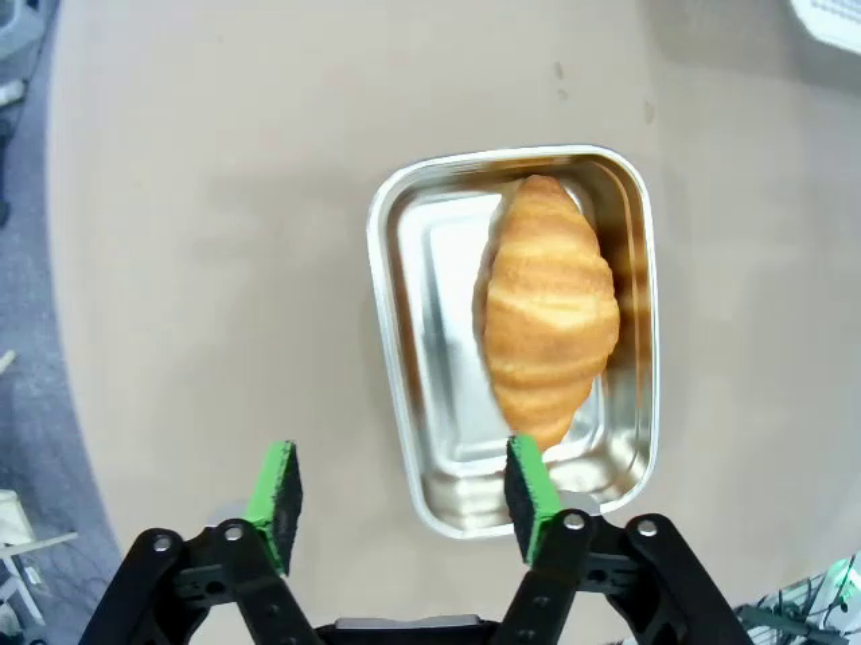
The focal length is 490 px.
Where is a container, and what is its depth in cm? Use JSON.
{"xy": [432, 208], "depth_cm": 25.3}
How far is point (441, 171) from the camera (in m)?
0.220
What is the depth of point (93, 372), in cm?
26.5
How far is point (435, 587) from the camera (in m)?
0.310
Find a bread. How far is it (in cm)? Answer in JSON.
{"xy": [548, 321], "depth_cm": 22.0}
